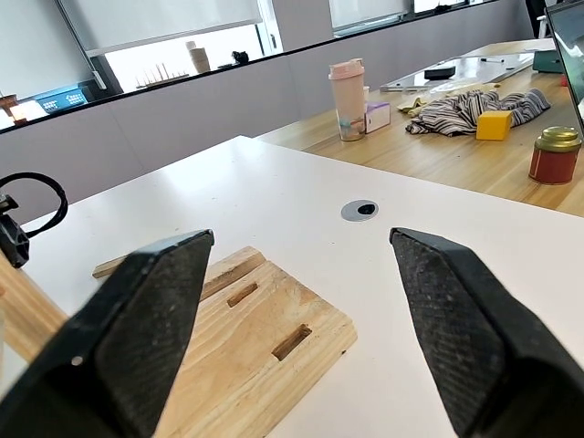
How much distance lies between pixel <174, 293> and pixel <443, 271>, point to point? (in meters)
roughly 0.068 m
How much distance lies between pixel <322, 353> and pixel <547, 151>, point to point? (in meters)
roughly 0.404 m
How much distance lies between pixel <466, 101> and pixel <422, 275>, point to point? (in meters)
roughly 0.690 m
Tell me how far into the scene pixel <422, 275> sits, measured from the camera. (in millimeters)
Pixel <422, 275> sits about 78 mm away.
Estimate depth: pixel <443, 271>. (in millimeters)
Approximately 66 mm.
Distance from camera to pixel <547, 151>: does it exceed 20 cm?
Yes.
